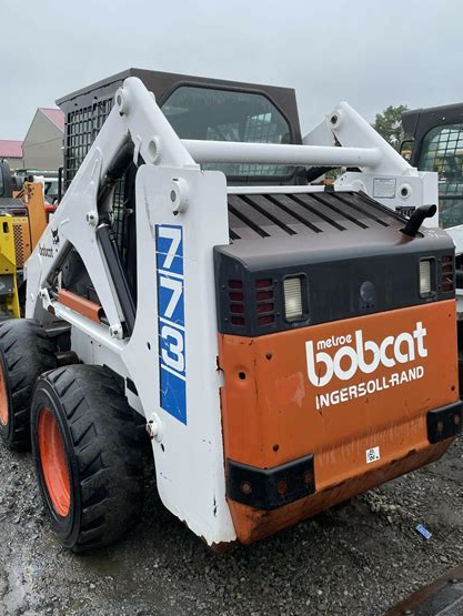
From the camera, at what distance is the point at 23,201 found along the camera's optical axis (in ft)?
22.0

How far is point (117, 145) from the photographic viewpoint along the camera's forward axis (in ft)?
8.72

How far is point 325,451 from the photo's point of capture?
2.21 meters

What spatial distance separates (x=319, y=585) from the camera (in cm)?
260

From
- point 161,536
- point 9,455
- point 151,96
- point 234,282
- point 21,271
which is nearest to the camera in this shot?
point 234,282

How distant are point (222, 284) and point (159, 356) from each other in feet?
1.62

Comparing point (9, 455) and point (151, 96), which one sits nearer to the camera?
point (151, 96)

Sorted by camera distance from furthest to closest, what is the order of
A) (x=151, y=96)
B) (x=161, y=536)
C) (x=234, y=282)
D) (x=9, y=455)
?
(x=9, y=455) → (x=161, y=536) → (x=151, y=96) → (x=234, y=282)

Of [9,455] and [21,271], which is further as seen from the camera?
[21,271]

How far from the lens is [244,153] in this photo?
252 centimetres

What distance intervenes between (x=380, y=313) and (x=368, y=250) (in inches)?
9.9

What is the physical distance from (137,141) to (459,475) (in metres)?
2.76

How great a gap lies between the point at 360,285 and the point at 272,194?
66cm

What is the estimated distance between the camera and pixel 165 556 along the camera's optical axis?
2.79 meters

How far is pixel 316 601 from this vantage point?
251 cm

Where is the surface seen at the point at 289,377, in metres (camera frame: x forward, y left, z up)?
(2.07, -0.20, -0.24)

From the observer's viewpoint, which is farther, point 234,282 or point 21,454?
point 21,454

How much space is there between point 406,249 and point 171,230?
0.96 meters

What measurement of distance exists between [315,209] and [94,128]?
1.41 m

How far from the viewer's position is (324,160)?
2743 mm

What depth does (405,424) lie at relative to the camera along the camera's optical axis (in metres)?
2.44

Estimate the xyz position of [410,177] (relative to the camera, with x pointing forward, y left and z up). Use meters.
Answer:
(2.81, -0.85, 0.62)

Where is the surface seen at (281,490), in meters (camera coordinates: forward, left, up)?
(2.08, -0.17, -0.64)
